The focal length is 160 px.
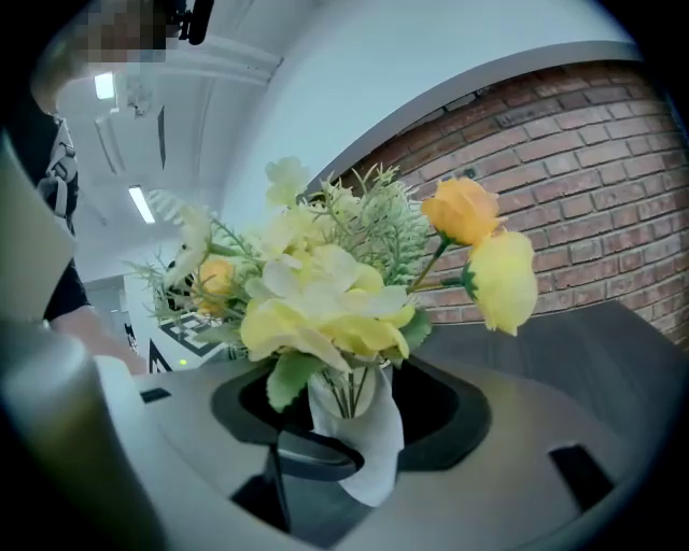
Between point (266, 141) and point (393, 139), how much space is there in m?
0.94

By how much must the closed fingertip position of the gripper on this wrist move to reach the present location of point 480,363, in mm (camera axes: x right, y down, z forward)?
(300, 145, 155)

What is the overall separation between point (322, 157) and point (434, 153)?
0.42 m

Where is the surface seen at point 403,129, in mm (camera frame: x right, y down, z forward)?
(200, -490, 433)

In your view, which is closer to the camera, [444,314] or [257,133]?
[444,314]

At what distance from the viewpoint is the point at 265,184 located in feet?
3.18

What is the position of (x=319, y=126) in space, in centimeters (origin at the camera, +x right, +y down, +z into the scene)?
(-11.1, -62.5, 55.4)

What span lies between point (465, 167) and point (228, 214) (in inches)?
100.09

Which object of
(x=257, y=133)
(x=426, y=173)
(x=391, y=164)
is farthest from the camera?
(x=257, y=133)

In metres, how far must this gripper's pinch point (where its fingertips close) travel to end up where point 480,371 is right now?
0.34

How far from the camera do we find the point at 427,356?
36.2 centimetres

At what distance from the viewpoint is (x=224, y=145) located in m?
1.49

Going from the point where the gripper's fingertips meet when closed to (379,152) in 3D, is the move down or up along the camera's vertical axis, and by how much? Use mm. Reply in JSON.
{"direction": "up", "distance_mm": 521}

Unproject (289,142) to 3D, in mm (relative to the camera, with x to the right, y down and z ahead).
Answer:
(-303, -701, 716)

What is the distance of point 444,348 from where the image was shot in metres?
0.37

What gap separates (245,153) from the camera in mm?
1207

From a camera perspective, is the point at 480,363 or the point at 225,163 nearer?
the point at 480,363

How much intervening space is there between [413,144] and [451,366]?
671mm

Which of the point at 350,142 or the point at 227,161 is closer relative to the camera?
the point at 350,142

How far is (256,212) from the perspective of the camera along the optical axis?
113.6 centimetres

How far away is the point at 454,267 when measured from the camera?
0.45 m

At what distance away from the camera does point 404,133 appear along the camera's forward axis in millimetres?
461

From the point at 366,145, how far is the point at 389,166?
112 millimetres

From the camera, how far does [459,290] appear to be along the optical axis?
450 mm

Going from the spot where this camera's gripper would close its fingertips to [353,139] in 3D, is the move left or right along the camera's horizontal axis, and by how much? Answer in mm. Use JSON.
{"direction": "right", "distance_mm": 36}

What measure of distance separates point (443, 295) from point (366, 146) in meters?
0.58

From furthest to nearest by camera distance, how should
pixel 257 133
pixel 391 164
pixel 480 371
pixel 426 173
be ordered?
pixel 257 133 → pixel 391 164 → pixel 426 173 → pixel 480 371
